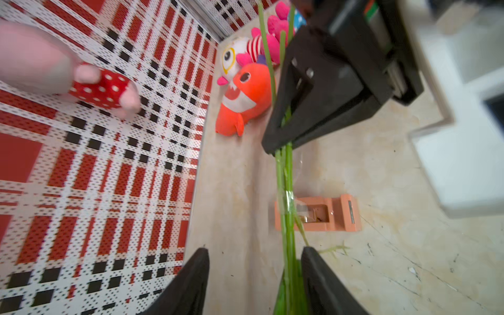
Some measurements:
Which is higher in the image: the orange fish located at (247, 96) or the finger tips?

The orange fish located at (247, 96).

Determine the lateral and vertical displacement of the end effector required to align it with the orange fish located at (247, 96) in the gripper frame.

14 mm to the left / 27 mm up.

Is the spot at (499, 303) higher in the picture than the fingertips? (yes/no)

No.

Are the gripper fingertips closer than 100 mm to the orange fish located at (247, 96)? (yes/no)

No.

